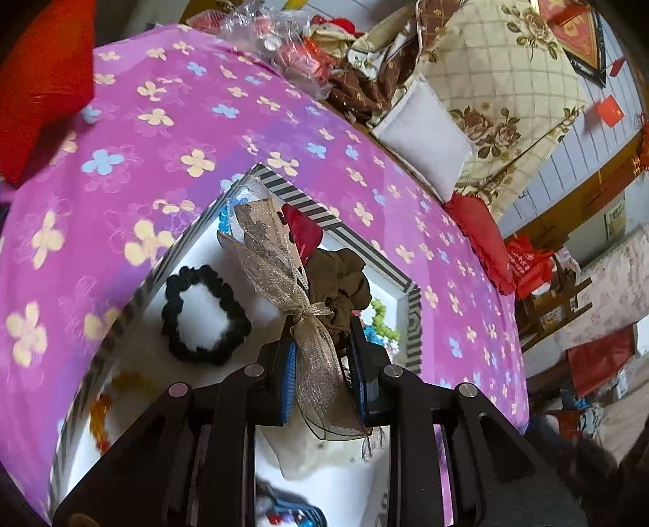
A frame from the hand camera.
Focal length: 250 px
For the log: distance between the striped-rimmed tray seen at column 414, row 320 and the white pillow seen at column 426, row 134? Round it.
78 cm.
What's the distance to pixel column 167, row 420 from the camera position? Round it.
5 cm.
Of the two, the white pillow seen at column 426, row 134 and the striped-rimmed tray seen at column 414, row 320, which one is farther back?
The white pillow.
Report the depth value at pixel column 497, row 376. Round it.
43 cm.
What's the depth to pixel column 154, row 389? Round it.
11 cm.
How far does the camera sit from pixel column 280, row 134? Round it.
33 cm.
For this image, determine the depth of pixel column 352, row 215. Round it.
34 cm.
